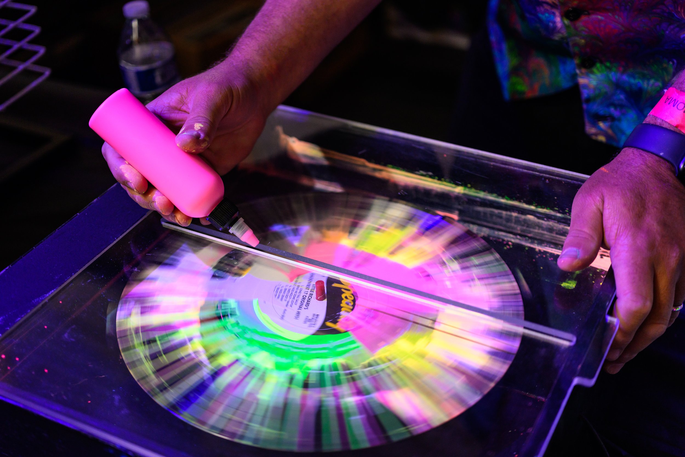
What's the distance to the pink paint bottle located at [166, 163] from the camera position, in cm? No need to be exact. 60 cm.
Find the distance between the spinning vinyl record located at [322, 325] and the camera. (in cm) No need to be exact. 57 cm.
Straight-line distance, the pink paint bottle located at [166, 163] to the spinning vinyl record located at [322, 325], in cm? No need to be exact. 17 cm.
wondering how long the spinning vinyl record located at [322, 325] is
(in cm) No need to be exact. 29 cm.
